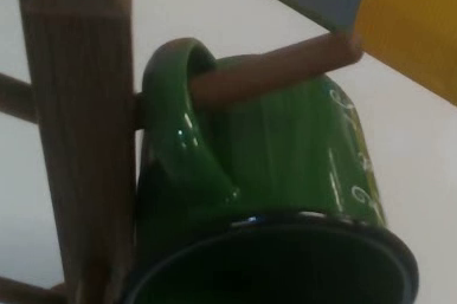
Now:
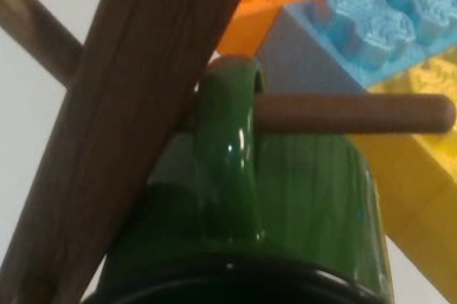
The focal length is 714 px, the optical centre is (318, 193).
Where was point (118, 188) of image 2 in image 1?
[115, 186]
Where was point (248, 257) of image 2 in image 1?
[227, 217]
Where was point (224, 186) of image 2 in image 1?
[188, 167]
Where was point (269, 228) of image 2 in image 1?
[242, 184]
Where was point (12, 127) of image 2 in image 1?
hidden
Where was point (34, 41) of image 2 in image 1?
out of view
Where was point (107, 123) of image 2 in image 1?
[79, 146]
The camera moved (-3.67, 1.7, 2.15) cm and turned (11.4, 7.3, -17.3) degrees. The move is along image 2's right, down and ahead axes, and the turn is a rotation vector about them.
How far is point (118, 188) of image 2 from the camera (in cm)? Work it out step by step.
Same point in image 1: (115, 186)
Lens distortion: small
With the camera's turn undone = (115, 186) rotated by (-11.4, -7.3, 17.3) degrees = (1, 252)
Parallax in x = 1 - 118 = -117 px
Pixels from centre = 1 - 318 = -317 px
Depth = (focal length × move right - pixels from centre × move ahead) / parallax = (714 × (-3.67) - (-317) × 2.15) / (-117) = (-2620.38 - (-681.55)) / (-117) = -1938.83 / (-117) = 16.6 cm
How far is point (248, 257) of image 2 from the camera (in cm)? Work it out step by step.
Same point in image 1: (227, 217)
Lens distortion: small
With the camera's turn undone = (227, 217) rotated by (-11.4, -7.3, 17.3) degrees = (105, 318)
Parallax in x = 105 - 248 = -143 px
Pixels from centre = 105 - 318 = -213 px
Depth = (focal length × move right - pixels from centre × move ahead) / parallax = (714 × (-3.67) - (-213) × 2.15) / (-143) = (-2620.38 - (-457.95)) / (-143) = -2162.43 / (-143) = 15.1 cm
